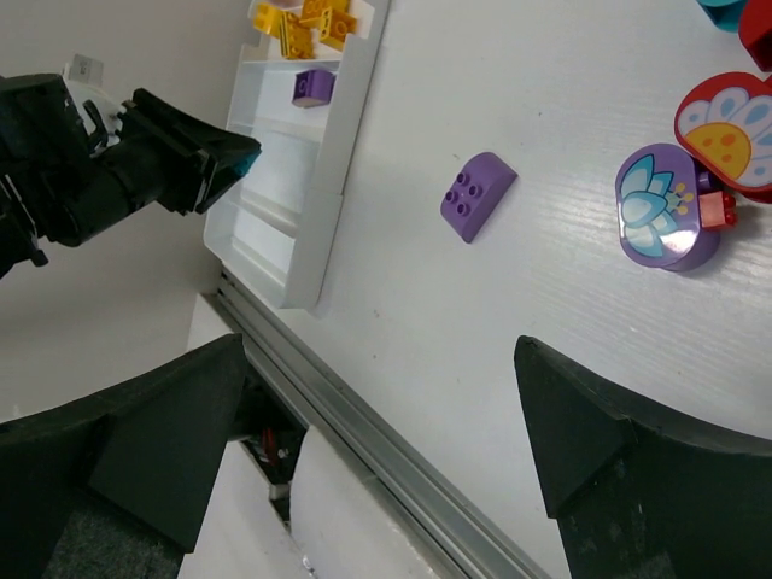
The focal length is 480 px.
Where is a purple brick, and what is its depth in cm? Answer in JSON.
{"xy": [486, 177], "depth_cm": 33.5}
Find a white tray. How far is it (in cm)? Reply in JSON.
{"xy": [272, 228], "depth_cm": 61.1}
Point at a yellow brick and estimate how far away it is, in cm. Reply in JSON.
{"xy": [339, 24], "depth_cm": 48.1}
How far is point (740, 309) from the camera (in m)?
0.232
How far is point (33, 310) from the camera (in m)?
0.662
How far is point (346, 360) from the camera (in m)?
0.480
